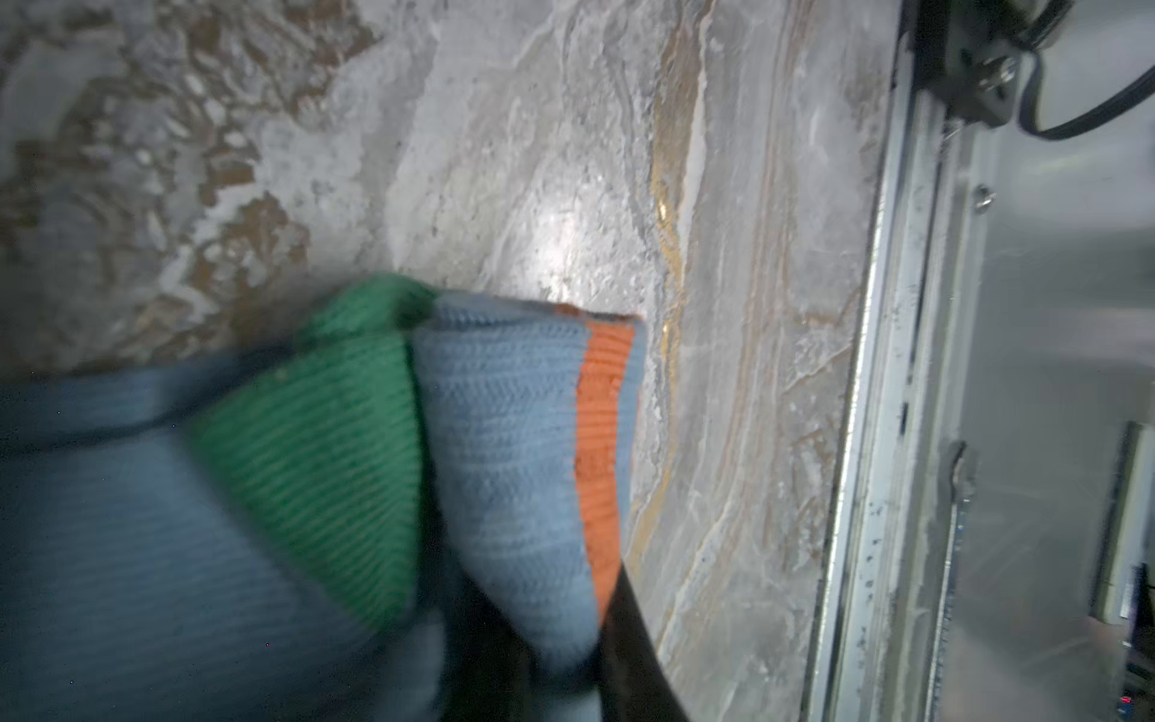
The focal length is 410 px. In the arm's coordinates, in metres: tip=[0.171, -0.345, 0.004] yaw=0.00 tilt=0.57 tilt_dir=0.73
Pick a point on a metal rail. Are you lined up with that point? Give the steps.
Metal rail: at (900, 375)
Going straight down, the gripper lands at: (548, 552)
Gap right in the image ~ 0.166 m
Gap up in the image ~ 0.029 m
Image right, in the arm's axes = (cos(yaw), sin(yaw)) = (cos(0.00), sin(0.00)) = (1.000, 0.000)
Image up, in the arm's axes = (-sin(yaw), cos(yaw)) = (0.000, 1.000)
Move = gap right * image right + gap up * image up = 0.166 * (1.000, 0.000) + 0.029 * (0.000, 1.000) = (0.166, 0.029) m
Target = tip + move = (0.171, -0.345) + (0.166, 0.029) = (0.337, -0.316) m
Distance to move = sqrt(0.166**2 + 0.029**2) = 0.169 m
Lined up (within 0.02 m)? 0.169 >= 0.02, so no
